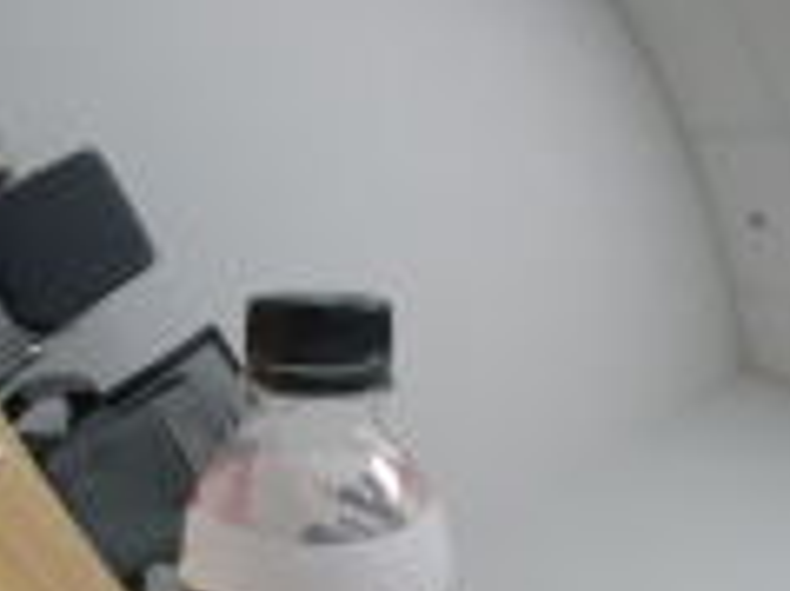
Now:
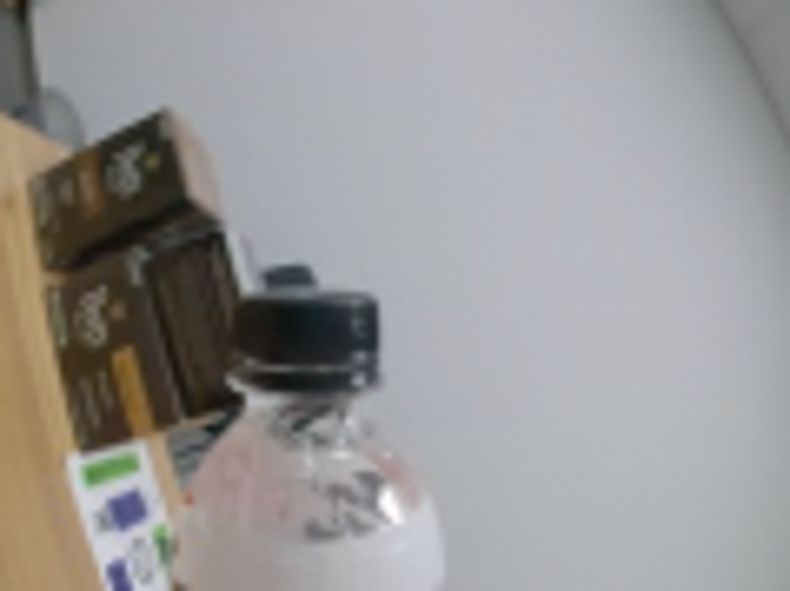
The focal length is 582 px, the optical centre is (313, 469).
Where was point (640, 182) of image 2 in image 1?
[422, 3]
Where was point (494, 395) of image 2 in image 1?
[307, 227]
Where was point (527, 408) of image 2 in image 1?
[344, 233]
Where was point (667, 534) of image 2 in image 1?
[521, 330]
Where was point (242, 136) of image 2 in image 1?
[15, 52]
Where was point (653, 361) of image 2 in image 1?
[466, 164]
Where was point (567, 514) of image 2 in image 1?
[411, 328]
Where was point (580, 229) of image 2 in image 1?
[365, 55]
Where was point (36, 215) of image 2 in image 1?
out of view
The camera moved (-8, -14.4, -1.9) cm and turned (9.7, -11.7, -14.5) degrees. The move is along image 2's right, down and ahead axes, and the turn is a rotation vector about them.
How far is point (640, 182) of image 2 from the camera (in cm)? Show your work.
In image 1: (422, 3)
Lens distortion: too large to triangulate
Depth ≈ 140.6 cm
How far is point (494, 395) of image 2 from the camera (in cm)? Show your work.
In image 1: (307, 227)
Lens distortion: too large to triangulate
Depth ≈ 159.2 cm
